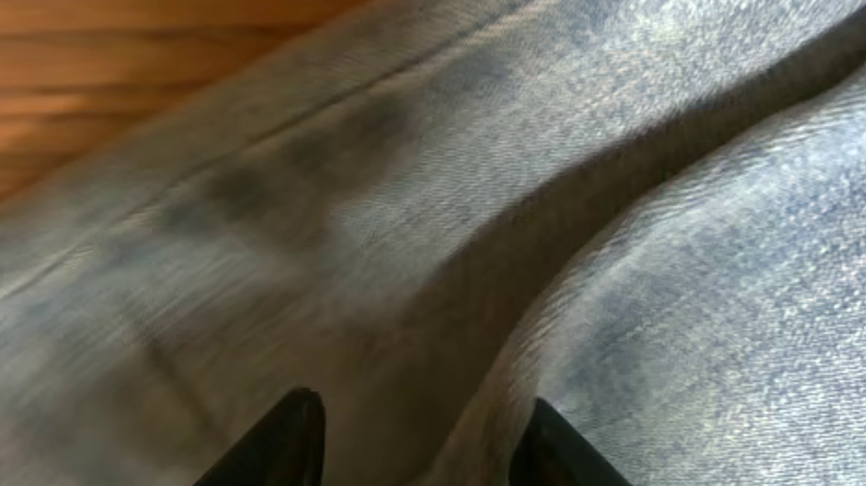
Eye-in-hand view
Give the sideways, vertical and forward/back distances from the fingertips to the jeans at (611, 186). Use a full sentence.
To touch the jeans, the robot must shift its gripper 3.5 centimeters right, 2.8 centimeters up and 2.8 centimeters forward.

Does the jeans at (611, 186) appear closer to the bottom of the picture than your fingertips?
No.

